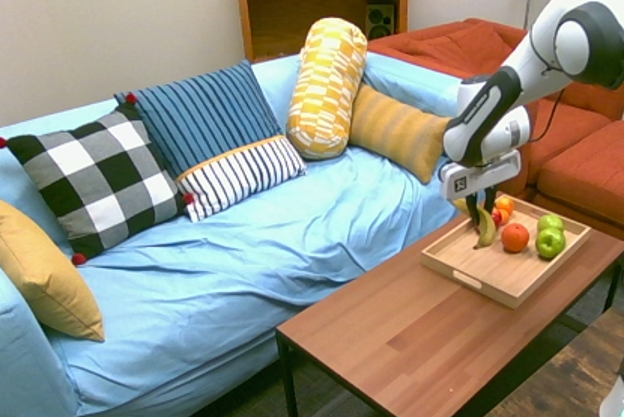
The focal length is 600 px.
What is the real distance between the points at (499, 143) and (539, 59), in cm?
22.9
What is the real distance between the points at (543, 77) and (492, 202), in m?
0.463
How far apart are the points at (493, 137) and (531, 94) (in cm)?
16.0
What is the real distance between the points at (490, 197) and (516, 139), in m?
0.238
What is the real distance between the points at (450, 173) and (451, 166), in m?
0.019
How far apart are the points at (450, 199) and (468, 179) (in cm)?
5.9
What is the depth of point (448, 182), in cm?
129.9
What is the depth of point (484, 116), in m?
1.058
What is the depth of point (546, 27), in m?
0.903
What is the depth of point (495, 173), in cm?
134.8
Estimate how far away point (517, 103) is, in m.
1.010
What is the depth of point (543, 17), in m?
0.910
